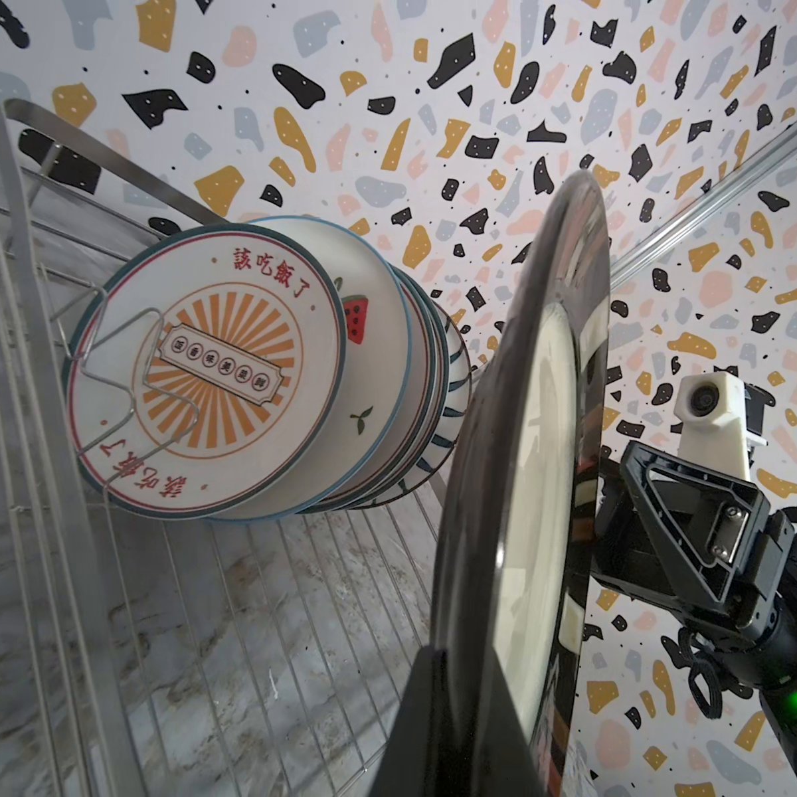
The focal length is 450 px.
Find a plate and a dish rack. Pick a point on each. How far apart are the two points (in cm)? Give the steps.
Plate: pixel (217, 327), depth ~ 29.6 cm
Dish rack: pixel (226, 643), depth ~ 29.5 cm
Difference in the image plane ~ 19.5 cm
Depth difference = 29.6 - 29.5 = 0.1 cm
Straight-line distance = sqrt(difference in the image plane**2 + depth difference**2) = sqrt(19.5**2 + 0.1**2) = 19.5 cm
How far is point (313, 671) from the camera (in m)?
0.338
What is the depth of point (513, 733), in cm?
6.9
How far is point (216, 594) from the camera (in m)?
0.308
